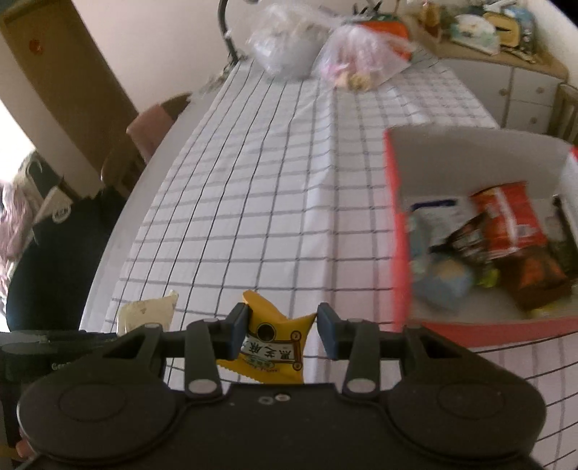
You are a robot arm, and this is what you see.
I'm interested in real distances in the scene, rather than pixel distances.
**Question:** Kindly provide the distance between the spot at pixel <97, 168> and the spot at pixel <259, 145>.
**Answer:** 2082 millimeters

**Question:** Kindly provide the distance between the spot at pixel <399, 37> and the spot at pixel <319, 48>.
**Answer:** 201 millimeters

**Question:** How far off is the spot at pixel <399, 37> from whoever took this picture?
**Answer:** 437 millimeters

